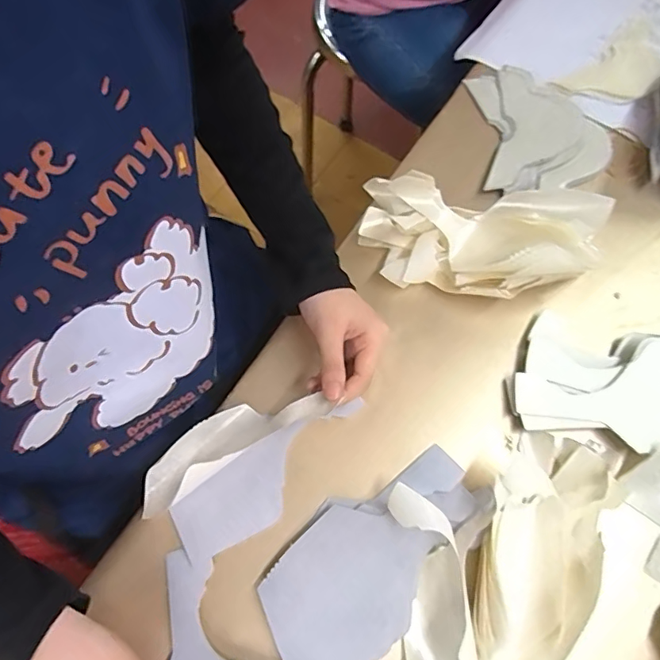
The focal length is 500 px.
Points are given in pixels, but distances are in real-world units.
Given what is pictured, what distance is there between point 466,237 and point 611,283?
14.3 cm

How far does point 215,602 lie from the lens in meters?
0.380

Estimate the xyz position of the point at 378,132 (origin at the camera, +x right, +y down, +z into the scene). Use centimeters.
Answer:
(11.9, -47.2, 123.2)

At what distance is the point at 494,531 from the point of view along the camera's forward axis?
37.5 centimetres

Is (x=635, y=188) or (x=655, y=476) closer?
(x=655, y=476)

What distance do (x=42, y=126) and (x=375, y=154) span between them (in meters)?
1.149

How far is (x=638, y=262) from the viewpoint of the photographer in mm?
465

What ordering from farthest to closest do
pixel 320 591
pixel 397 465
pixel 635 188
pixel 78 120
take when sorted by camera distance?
pixel 635 188, pixel 397 465, pixel 320 591, pixel 78 120

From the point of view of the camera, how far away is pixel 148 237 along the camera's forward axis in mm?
267

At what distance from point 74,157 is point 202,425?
0.246 metres

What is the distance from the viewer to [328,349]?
394 millimetres

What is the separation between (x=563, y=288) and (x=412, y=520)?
9.84 inches

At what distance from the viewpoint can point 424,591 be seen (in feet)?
1.232

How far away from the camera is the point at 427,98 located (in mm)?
741

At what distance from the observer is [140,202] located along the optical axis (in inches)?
9.98

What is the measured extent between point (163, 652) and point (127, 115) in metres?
0.355

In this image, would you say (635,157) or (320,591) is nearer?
(320,591)

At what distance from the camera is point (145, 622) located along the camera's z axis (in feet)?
1.209

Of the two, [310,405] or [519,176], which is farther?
[519,176]

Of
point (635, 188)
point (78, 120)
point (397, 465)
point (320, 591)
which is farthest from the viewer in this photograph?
point (635, 188)

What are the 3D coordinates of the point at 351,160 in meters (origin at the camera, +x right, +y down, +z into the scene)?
(0.057, -0.429, 1.304)

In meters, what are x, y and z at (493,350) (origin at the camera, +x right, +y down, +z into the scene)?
(0.146, 0.019, 0.445)

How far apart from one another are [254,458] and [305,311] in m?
0.128
